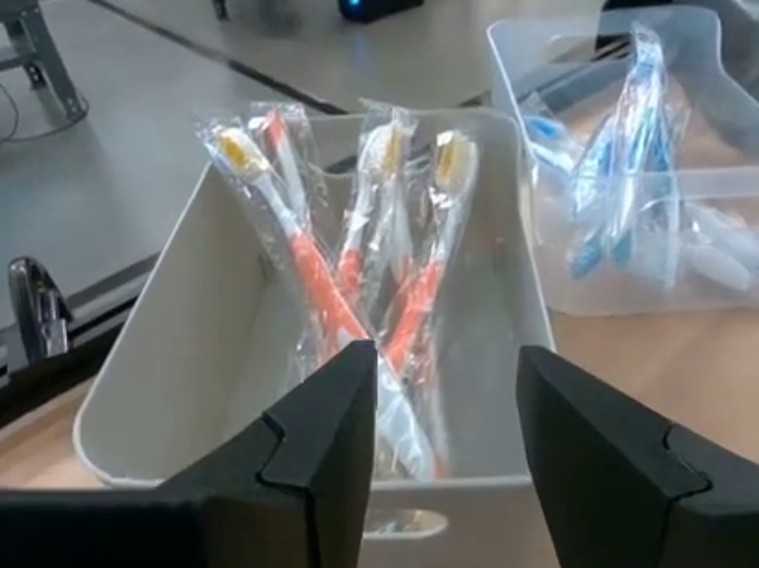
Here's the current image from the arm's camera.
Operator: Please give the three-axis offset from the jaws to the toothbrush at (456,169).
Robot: Right by 1.5 centimetres / up by 1.0 centimetres / forward by 16.5 centimetres
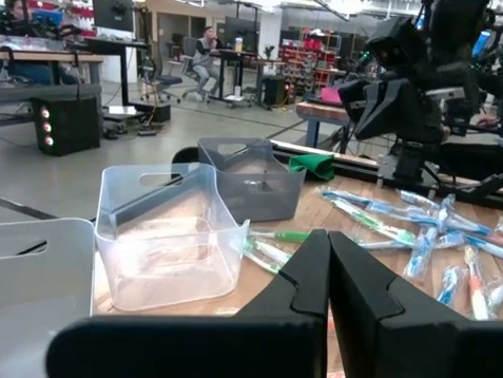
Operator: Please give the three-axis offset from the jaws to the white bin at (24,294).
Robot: Left by 25.4 centimetres / down by 13.4 centimetres / forward by 15.7 centimetres
